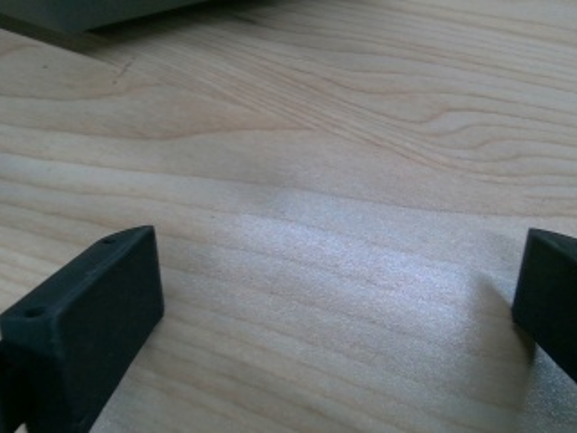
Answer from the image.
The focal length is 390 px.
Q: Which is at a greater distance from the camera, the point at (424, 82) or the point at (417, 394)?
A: the point at (424, 82)
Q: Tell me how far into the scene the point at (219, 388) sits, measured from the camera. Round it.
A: 9 centimeters
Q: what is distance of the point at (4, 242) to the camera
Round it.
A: 10 centimeters
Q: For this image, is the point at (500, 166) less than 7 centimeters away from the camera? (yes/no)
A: no
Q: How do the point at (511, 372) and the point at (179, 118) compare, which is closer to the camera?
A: the point at (511, 372)
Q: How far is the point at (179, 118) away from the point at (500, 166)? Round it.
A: 10 centimeters
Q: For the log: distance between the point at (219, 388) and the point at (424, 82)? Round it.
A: 11 centimeters
